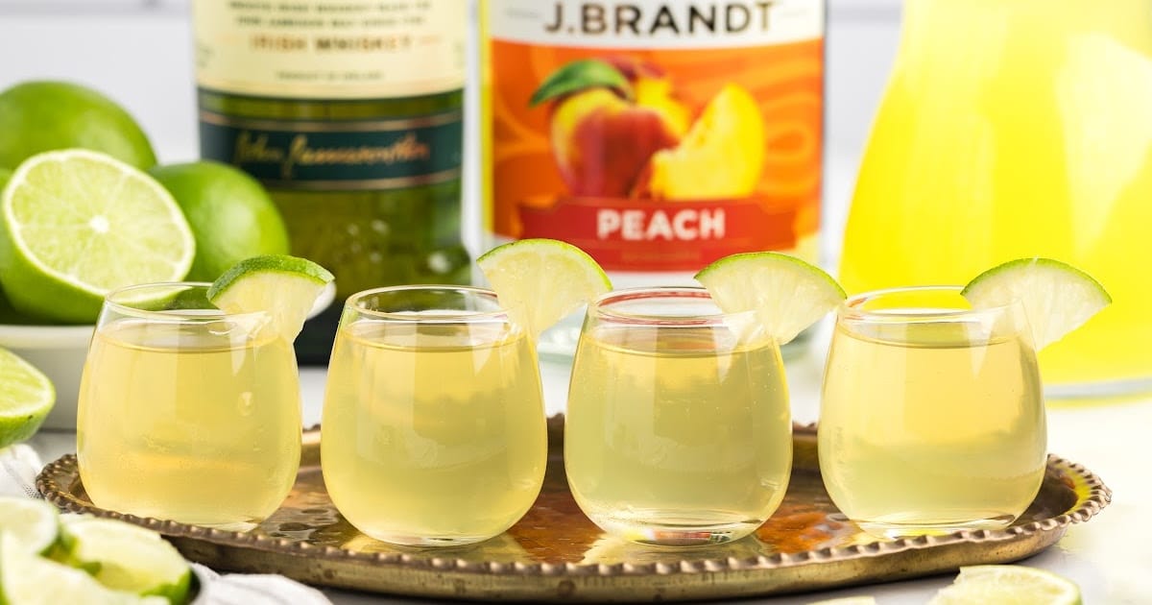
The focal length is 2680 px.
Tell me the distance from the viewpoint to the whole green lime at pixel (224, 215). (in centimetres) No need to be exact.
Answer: Roughly 79 centimetres.
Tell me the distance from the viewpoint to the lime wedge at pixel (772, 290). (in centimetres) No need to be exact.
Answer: Roughly 65 centimetres.
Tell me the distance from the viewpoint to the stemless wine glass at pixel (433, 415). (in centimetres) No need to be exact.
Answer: Roughly 63 centimetres.
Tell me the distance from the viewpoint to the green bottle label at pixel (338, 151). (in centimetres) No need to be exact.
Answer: Roughly 85 centimetres.
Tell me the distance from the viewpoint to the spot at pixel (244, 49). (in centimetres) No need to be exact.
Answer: Roughly 83 centimetres.
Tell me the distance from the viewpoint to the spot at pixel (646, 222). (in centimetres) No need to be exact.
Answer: Roughly 83 centimetres.
